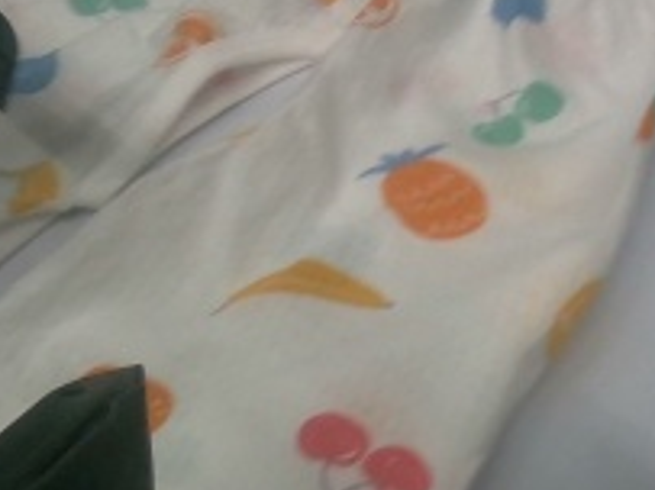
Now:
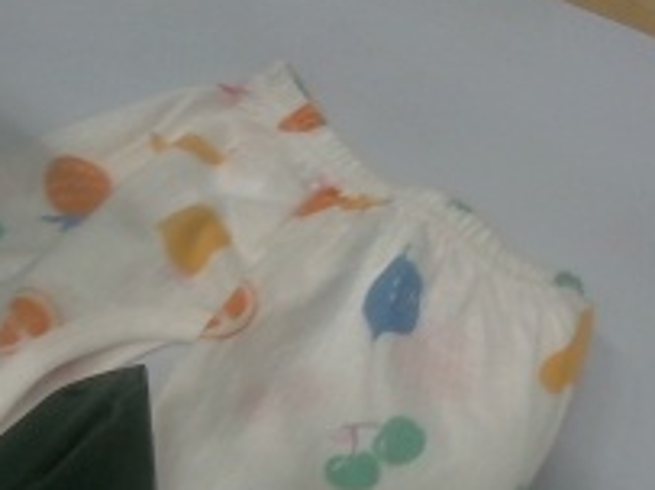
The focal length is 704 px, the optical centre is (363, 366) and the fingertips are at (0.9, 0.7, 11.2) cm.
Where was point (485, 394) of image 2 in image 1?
[614, 67]
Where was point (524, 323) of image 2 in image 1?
[647, 4]
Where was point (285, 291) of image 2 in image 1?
out of view
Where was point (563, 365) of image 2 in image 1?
out of view
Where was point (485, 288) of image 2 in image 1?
out of view
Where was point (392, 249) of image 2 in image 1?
out of view
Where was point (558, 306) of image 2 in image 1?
out of view
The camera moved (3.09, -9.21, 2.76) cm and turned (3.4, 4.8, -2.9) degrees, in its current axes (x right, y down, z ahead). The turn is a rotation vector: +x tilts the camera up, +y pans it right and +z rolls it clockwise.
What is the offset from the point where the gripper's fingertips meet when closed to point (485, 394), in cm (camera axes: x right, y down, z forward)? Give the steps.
In image 1: (614, 67)
Lens distortion: small
With the camera's turn undone = (614, 67) rotated by (-3.4, -4.8, 2.9) degrees = (558, 133)
Shift in y = 133 - 394 = -261 px
Pixels from centre = 133 - 366 = -233 px
Depth = (focal length * move down - pixels from centre * move ahead) / shift = (704 * (-9.21) - (-233) * 2.76) / (-261) = (-6483.84 - (-643.08)) / (-261) = -5840.76 / (-261) = 22.4 cm
Right of the camera = (x - centre x) * depth / focal length = (485 - 363) * 22.4 / 704 = 3.9 cm
Down from the camera = (y - centre y) * depth / focal length = (394 - 366) * 22.4 / 704 = 0.9 cm
From the fingertips = (right, down, depth) - fingertips = (3.9, 0.9, 22.4) - (0.9, 0.7, 11.2) = (3.0, 0.2, 11.2) cm
Between the fingers? no
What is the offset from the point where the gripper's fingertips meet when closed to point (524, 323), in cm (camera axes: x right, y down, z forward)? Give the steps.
In image 1: (647, 4)
Lens distortion: small
With the camera's turn undone = (647, 4) rotated by (-3.4, -4.8, 2.9) degrees = (590, 77)
Shift in y = 77 - 323 = -246 px
Pixels from centre = 77 - 366 = -289 px
Depth = (focal length * move down - pixels from centre * move ahead) / shift = (704 * (-9.21) - (-289) * 2.76) / (-246) = (-6483.84 - (-797.64)) / (-246) = -5686.2 / (-246) = 23.1 cm
Right of the camera = (x - centre x) * depth / focal length = (524 - 363) * 23.1 / 704 = 5.3 cm
Down from the camera = (y - centre y) * depth / focal length = (323 - 366) * 23.1 / 704 = -1.4 cm
From the fingertips = (right, down, depth) - fingertips = (5.3, -1.4, 23.1) - (0.9, 0.7, 11.2) = (4.4, -2.1, 11.9) cm
Between the fingers? no
